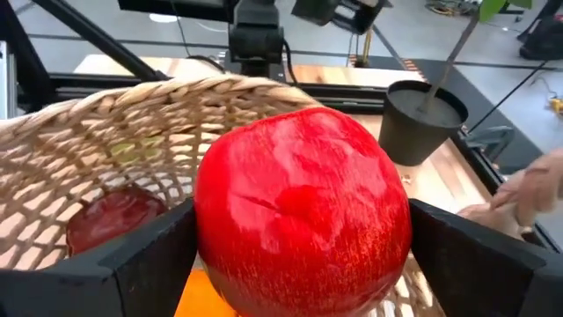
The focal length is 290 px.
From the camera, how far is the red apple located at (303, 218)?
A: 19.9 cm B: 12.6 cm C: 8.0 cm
C
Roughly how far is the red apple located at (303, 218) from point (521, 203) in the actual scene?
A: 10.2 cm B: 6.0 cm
B
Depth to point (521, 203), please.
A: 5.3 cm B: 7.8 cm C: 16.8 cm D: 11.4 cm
B
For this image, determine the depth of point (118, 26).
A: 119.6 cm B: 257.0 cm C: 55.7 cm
B
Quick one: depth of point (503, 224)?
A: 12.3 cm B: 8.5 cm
B
